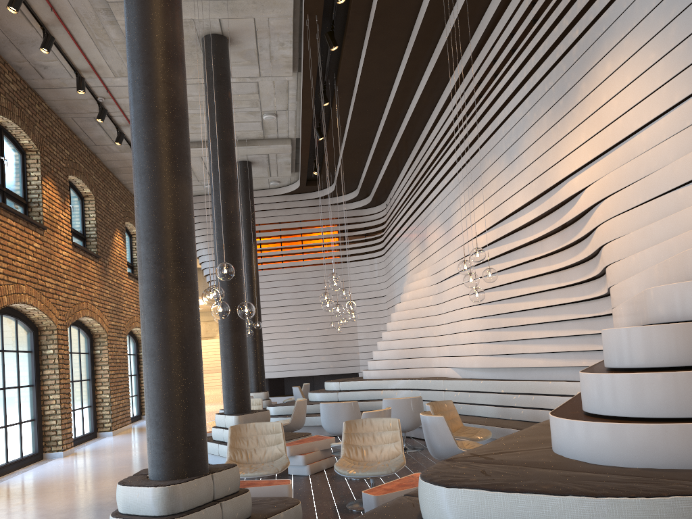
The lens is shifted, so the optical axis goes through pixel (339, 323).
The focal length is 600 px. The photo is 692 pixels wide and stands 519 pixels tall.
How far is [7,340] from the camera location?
919cm

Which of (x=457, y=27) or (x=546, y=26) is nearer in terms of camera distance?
(x=546, y=26)

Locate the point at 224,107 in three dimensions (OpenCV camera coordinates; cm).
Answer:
(-159, -302, 830)

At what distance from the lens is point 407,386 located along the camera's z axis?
33.9ft

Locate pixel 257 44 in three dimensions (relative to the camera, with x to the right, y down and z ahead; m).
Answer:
(-1.19, -4.08, 8.69)

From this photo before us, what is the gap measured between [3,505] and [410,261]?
8415mm

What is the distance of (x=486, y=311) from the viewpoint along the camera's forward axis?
8218mm

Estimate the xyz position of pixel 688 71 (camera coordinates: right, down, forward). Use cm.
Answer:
(220, -159, 375)

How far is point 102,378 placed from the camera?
42.7ft

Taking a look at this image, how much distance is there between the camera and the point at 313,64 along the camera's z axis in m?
9.29

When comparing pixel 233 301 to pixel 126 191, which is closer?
pixel 233 301

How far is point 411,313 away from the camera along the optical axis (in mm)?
11012

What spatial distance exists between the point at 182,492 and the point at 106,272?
1085 centimetres

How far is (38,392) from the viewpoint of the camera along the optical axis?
1004 cm

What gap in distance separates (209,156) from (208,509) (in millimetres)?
5890

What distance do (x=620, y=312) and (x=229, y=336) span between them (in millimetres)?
5296

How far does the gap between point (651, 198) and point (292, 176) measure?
482 inches

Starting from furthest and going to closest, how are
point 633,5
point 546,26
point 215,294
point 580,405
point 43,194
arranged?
point 43,194, point 546,26, point 215,294, point 633,5, point 580,405

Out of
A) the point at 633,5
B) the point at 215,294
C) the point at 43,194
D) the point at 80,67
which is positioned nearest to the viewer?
the point at 633,5

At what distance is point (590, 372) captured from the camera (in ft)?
8.49

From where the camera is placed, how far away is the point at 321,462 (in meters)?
7.34

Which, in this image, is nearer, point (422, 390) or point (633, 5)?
point (633, 5)

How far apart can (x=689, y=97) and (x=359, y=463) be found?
391cm
